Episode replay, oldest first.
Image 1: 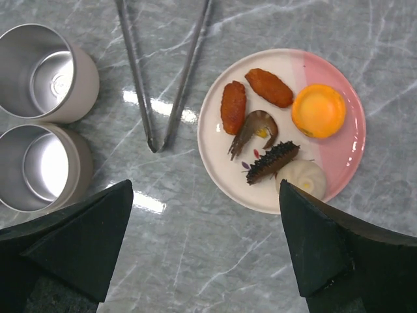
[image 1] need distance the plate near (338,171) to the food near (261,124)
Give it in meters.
0.114 m
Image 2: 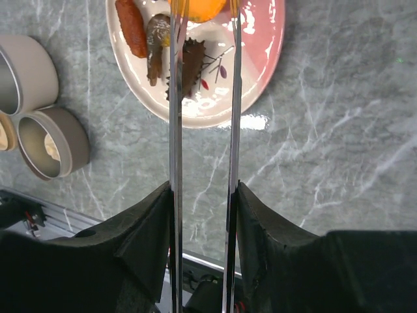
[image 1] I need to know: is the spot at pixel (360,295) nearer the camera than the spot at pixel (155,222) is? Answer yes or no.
yes
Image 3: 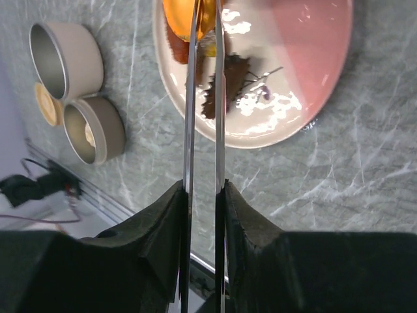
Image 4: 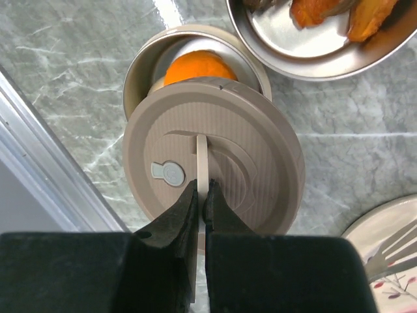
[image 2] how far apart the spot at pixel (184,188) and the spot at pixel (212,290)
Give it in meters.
0.157 m
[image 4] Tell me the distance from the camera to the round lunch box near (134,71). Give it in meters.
0.198 m
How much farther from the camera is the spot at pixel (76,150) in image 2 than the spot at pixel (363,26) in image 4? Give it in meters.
0.234 m
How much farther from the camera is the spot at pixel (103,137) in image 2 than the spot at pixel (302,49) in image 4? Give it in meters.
0.213 m
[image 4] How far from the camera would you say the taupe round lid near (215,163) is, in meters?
0.147 m
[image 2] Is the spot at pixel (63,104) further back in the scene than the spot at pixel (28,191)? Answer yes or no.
no
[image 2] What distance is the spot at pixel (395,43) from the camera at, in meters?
0.195 m
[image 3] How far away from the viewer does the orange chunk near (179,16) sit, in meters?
0.178 m
